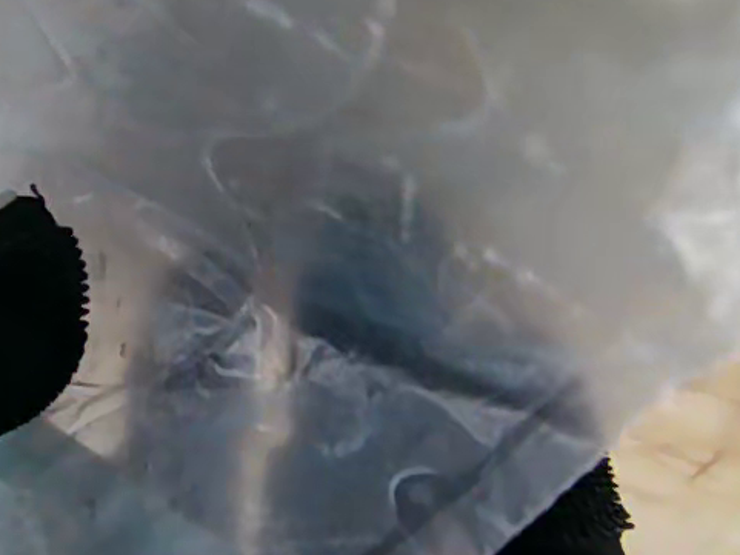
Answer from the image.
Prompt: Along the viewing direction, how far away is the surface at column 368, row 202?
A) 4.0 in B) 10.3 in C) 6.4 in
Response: A

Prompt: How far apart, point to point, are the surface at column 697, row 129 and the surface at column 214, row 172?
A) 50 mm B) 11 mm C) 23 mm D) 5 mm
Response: A

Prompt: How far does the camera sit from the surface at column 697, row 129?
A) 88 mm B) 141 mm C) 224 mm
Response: A

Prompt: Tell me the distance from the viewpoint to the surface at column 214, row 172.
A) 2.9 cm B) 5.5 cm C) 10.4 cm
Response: C

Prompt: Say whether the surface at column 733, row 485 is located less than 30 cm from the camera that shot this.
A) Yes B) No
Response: A

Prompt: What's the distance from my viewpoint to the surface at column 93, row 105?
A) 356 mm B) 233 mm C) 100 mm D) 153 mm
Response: C

